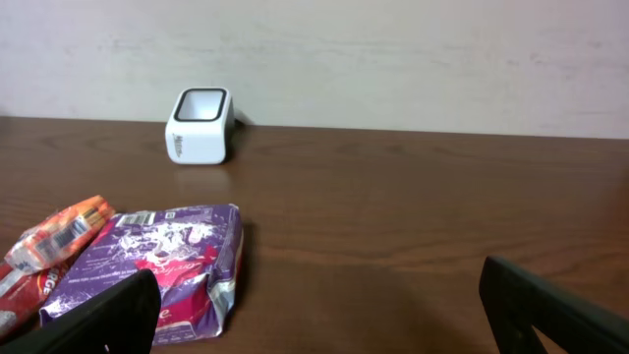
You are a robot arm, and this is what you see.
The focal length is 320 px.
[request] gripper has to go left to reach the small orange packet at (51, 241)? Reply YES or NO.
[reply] YES
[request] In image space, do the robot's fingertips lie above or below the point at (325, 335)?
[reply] In the image, the robot's fingertips are above the point at (325, 335).
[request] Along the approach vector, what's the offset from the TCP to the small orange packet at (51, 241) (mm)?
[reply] Estimated 142 mm.
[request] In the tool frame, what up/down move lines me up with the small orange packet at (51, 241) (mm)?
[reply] Shift 87 mm down.
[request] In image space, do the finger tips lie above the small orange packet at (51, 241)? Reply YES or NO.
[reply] NO.
